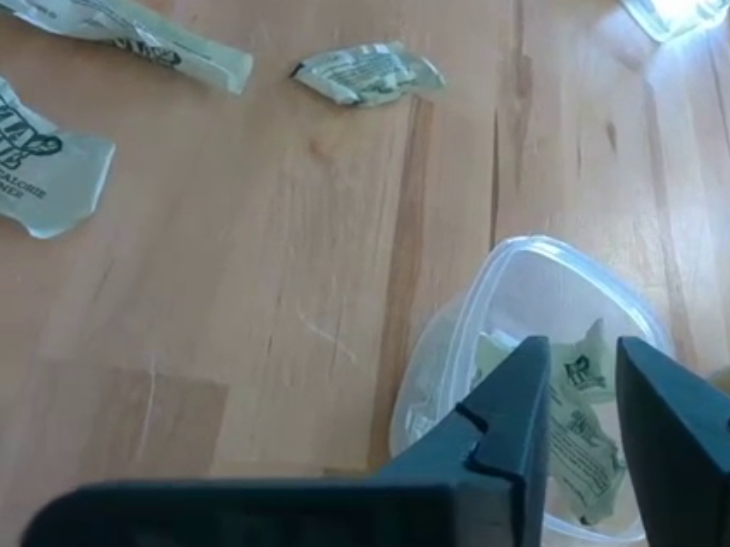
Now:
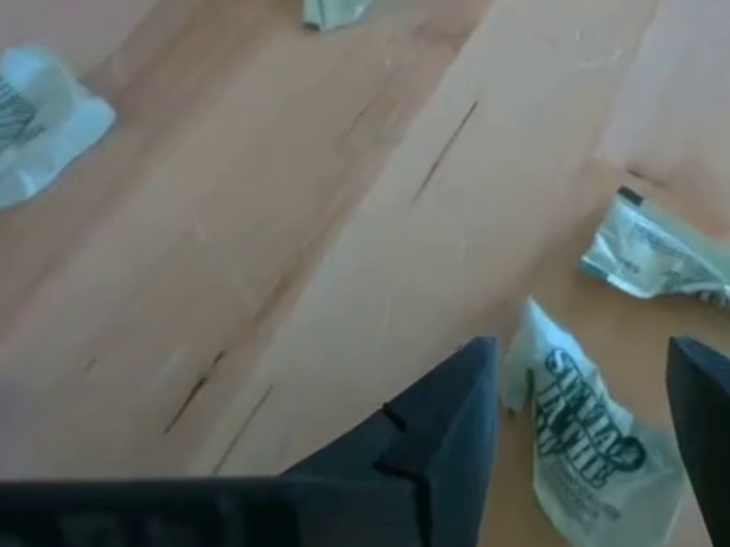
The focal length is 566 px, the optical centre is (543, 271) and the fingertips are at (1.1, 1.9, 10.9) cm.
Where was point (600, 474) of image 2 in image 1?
[13, 158]
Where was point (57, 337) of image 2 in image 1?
out of view
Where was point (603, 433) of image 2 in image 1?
[15, 129]
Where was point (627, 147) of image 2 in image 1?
out of view
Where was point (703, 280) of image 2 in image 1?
[126, 31]
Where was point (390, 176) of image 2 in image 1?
out of view
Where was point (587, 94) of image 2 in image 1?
out of view
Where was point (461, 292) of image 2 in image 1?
out of view
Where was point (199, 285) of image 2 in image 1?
out of view
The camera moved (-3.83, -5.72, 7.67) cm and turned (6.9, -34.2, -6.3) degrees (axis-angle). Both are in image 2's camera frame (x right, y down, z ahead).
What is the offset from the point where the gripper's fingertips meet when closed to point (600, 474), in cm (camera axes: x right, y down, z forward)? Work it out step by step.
In image 1: (13, 158)
Lens distortion: small
Without the rotation = (13, 158) rotated by (-6.9, 34.2, 6.3) degrees = (465, 223)
Parallax in y = 223 - 474 = -251 px
Pixels from centre = 223 - 271 = -48 px
Depth = (focal length · move down - pixels from centre · move ahead) / parallax = (566 · (-5.72) - (-48) · 7.67) / (-251) = (-3237.52 - (-368.16)) / (-251) = -2869.36 / (-251) = 11.4 cm
Right of the camera = (x - centre x) · depth / focal length = (600 - 543) · 11.4 / 566 = 1.1 cm
Down from the camera = (y - centre y) · depth / focal length = (474 - 271) · 11.4 / 566 = 4.1 cm
From the fingertips = (right, down, depth) - fingertips = (1.1, 4.1, 11.4) - (1.1, 1.9, 10.9) = (0.0, 2.2, 0.5) cm
Would the fingertips close on that exact spot? no
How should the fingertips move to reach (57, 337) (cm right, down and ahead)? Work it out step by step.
In image 1: out of view, so can't triangulate
Depth ≈ 11.0 cm
Right of the camera ≈ -9.6 cm
Down from the camera ≈ 1.3 cm
From the fingertips = (right, down, depth) - fingertips = (-9.6, 1.3, 11.0) - (1.1, 1.9, 10.9) = (-10.7, -0.6, 0.1) cm
Would the fingertips close on that exact spot? no
